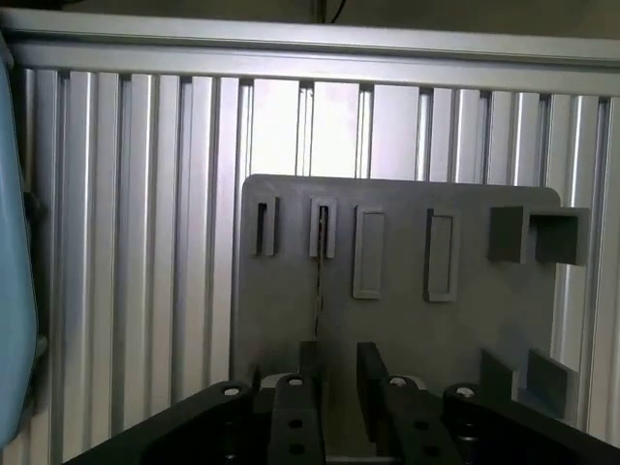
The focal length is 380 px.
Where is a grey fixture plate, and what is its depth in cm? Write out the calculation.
Position in the image: (494, 305)
Edges: (234, 310), (551, 326)
Size in pixels = √((551 − 234)² + (326 − 310)²) = 317 px
Real size ≈ 20.9 cm
Depth = focal length × real size / size in pixels = 380 × 20.9 / 317 = 25.1 cm
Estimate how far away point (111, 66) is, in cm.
24.6
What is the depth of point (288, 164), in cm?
25.0
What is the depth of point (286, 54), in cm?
25.5
